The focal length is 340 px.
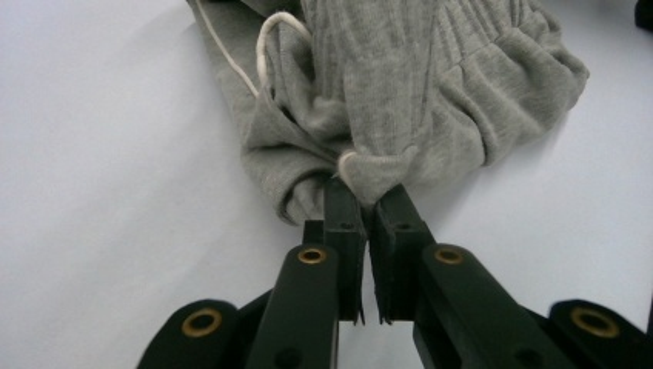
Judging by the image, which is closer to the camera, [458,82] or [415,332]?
[415,332]

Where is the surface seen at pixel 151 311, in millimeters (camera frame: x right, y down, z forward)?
(-72, 52, 136)

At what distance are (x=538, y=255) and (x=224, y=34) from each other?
0.661 ft

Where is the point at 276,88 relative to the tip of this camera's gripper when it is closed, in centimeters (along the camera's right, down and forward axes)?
(-2.7, -4.1, 0.3)

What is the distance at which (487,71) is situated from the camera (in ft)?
0.556

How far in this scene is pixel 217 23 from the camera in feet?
0.643

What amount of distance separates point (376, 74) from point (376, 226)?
1.62 inches

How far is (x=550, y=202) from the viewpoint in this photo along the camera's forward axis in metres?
0.165

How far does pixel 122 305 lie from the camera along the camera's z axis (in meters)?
0.137

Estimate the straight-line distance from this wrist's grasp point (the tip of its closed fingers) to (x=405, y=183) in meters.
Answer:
0.023

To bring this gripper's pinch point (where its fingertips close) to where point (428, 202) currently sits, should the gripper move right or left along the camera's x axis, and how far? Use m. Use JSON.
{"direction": "right", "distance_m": 0.040}

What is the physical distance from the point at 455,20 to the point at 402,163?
115mm

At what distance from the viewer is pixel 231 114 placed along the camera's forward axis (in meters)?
0.185

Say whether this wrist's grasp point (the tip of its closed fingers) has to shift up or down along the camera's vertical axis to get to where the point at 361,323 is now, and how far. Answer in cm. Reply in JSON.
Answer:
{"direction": "down", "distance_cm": 4.9}

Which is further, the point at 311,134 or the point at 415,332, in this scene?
the point at 311,134

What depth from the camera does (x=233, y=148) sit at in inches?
6.89

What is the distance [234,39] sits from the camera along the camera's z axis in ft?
0.632

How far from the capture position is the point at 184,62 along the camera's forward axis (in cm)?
20.4

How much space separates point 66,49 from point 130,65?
0.044 metres

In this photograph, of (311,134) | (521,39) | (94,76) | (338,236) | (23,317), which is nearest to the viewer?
(338,236)

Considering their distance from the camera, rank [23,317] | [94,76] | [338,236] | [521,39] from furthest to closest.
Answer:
[94,76] → [521,39] → [23,317] → [338,236]

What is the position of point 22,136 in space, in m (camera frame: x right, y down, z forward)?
(-0.161, -0.026, 0.175)

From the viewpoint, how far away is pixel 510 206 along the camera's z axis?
163mm

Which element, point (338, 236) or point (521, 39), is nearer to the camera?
point (338, 236)

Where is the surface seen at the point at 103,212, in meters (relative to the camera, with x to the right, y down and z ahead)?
(-0.105, 0.013, 0.156)

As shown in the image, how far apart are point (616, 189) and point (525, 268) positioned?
0.071 meters

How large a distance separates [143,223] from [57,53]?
0.139 meters
